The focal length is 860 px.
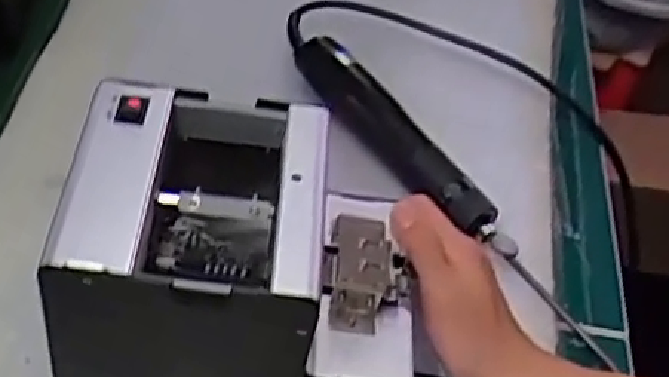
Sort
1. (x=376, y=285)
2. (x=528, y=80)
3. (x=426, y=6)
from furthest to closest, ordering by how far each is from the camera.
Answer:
(x=426, y=6) > (x=528, y=80) > (x=376, y=285)

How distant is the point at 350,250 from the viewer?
1.446ft

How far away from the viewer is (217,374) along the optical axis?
418 millimetres

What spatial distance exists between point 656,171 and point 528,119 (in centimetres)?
54.6

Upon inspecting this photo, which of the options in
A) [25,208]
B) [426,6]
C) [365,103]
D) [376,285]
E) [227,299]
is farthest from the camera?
[426,6]

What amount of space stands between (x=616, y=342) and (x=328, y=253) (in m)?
0.210

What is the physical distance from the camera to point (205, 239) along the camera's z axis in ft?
1.581

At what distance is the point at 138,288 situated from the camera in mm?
366

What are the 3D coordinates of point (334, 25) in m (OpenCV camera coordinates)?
(0.000, -0.131, 0.692)

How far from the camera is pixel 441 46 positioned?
691mm

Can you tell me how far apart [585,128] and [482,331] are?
26.2 cm

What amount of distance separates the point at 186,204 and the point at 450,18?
75.1cm

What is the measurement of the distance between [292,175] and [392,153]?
0.709 ft

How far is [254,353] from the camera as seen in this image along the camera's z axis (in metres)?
0.401

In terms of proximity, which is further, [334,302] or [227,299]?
[334,302]

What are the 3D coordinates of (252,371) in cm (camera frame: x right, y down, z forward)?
(-4.0, 8.9, 41.5)

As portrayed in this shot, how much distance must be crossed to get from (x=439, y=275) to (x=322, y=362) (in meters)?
0.089

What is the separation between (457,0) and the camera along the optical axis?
3.454 feet

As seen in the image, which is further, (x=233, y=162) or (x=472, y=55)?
(x=472, y=55)

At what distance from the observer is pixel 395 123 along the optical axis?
616 millimetres

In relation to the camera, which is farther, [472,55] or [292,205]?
[472,55]

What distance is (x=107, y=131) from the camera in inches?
16.41

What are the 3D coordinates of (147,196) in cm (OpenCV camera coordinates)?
(-9.1, 0.4, 41.2)
